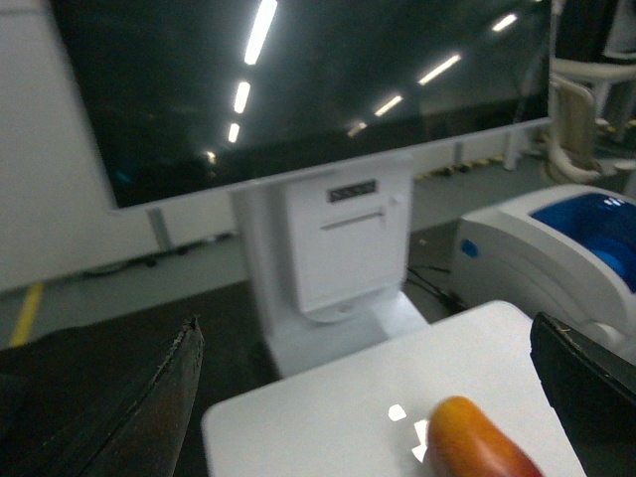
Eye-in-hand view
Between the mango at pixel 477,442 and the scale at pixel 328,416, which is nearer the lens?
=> Going with the mango.
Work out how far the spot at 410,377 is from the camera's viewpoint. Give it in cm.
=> Depth: 39.1 centimetres.
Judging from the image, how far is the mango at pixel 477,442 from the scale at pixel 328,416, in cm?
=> Around 13.4 centimetres, point to point.
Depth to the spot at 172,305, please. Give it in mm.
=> 581 millimetres or so.
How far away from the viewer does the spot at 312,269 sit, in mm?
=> Close to 395 millimetres.
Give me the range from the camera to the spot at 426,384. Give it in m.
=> The spot at 426,384 sits about 0.381 metres away.
